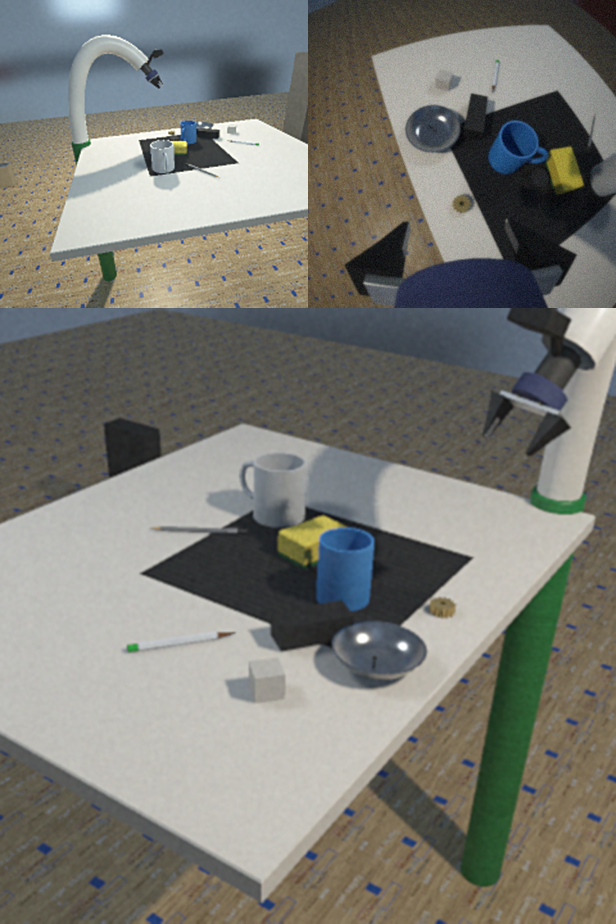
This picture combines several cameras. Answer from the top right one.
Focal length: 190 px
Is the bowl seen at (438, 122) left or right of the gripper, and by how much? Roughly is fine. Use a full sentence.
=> The side-to-side move that centers the gripper on the bowl seen at (438, 122) is 20 mm left.
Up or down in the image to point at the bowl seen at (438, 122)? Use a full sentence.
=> From the wrist cam's viewpoint, getting the tool on the bowl seen at (438, 122) means going up.
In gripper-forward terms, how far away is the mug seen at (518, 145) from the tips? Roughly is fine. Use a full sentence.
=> Along the tool axis, the mug seen at (518, 145) sits beyond the tool tip by 260 mm.
